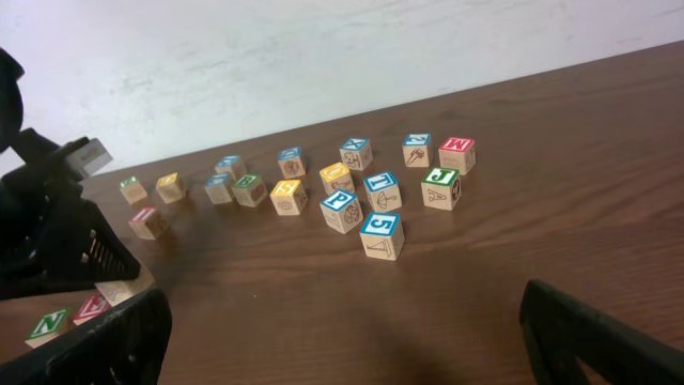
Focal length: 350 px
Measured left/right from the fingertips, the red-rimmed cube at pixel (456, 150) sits 0.126m to the right.
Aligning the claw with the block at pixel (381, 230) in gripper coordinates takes 0.036m to the right and 0.086m down.
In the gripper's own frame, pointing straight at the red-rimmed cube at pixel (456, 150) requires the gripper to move down.
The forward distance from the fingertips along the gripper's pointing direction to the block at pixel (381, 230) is 0.189m.
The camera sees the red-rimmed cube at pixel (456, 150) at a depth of 0.376m.
